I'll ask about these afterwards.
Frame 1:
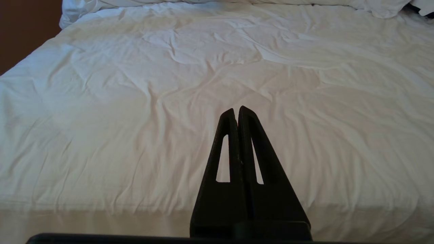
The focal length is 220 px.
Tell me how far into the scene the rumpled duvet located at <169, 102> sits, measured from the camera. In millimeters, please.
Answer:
Roughly 554 millimetres.
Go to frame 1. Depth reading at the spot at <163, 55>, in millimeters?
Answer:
Roughly 746 millimetres.
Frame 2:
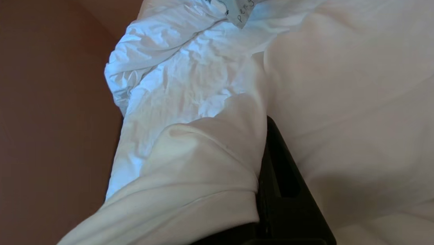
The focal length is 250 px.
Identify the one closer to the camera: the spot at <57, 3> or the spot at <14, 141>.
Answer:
The spot at <14, 141>.
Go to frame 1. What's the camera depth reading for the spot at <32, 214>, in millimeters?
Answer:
Roughly 405 millimetres.
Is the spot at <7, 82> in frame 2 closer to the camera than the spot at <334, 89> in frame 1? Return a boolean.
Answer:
False
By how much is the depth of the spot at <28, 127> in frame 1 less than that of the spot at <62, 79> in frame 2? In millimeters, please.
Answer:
1339 millimetres.
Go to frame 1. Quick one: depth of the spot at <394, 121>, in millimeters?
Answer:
Roughly 480 millimetres.
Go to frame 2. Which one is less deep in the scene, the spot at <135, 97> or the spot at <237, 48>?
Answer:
The spot at <237, 48>.
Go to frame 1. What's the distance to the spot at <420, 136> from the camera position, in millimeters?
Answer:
Roughly 444 millimetres.
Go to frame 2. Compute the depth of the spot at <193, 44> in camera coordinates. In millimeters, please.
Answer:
Roughly 1070 millimetres.
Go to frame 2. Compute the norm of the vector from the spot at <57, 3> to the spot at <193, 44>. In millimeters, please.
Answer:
Roughly 1638 millimetres.
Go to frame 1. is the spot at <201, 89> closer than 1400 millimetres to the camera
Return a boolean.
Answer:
True
